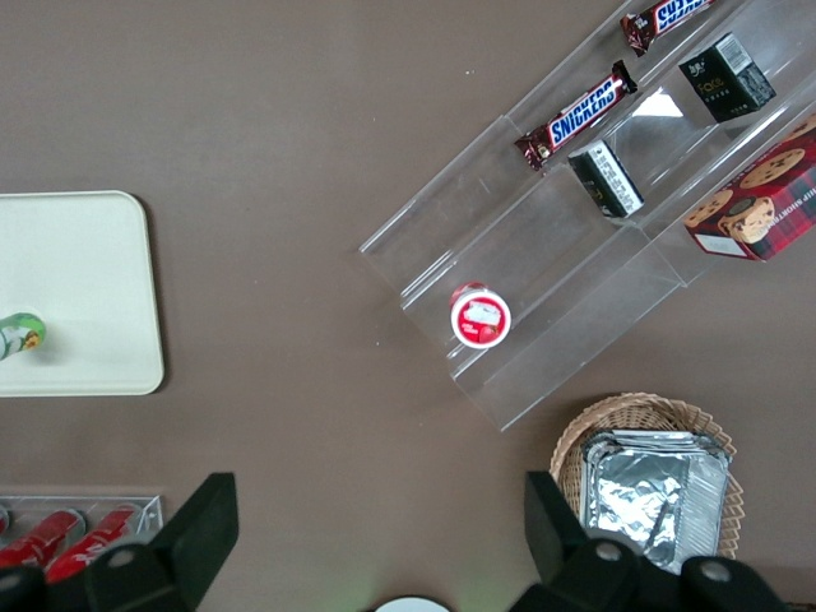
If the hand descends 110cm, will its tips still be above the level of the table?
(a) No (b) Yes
a
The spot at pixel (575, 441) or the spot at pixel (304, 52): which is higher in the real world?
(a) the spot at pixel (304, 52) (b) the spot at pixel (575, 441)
b
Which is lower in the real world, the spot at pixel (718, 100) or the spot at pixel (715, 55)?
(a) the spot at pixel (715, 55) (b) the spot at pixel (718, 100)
b
